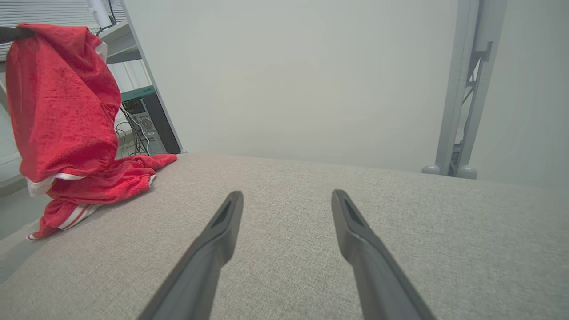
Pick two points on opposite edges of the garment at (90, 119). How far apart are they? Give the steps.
Actual size ≈ 27.2 cm
Edges: (76, 26), (103, 205)
Size in pixels = √((103 − 76)² + (205 − 26)²) = 181 px
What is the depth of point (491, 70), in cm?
39.8
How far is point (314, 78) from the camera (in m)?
0.56
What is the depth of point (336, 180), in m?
0.30
